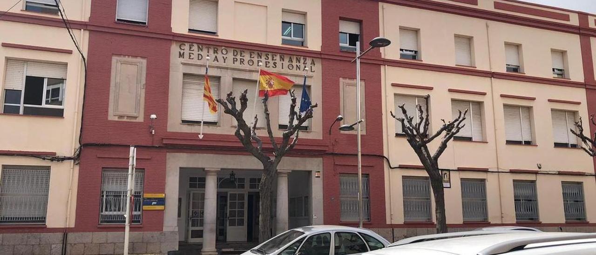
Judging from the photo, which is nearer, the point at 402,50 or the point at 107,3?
the point at 107,3

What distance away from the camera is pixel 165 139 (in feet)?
56.3

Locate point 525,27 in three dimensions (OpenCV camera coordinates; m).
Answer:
(10.62, -4.68, 23.47)

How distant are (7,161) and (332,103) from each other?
37.2 feet

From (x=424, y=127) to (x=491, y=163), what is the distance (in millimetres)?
6778

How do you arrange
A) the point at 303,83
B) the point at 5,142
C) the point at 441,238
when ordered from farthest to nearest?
the point at 303,83
the point at 5,142
the point at 441,238

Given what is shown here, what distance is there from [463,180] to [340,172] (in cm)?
554

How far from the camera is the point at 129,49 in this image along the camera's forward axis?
690 inches

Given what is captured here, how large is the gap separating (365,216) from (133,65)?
10.3 m

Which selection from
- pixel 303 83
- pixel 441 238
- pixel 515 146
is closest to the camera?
pixel 441 238

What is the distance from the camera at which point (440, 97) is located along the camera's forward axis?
2125cm

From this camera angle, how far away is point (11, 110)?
53.2 feet

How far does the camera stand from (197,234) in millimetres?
21109

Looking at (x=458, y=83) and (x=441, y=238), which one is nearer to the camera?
(x=441, y=238)

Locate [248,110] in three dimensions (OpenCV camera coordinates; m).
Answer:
(-1.85, -0.65, 18.81)

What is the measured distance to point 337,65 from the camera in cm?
2016

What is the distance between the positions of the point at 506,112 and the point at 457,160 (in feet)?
12.3

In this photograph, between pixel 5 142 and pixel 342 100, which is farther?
pixel 342 100

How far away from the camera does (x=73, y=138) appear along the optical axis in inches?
646

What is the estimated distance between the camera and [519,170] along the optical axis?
21.7 m

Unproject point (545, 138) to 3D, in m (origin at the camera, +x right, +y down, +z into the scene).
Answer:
(11.05, 0.49, 22.53)

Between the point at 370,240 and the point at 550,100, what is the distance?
16.5m

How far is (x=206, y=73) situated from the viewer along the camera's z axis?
1733 cm
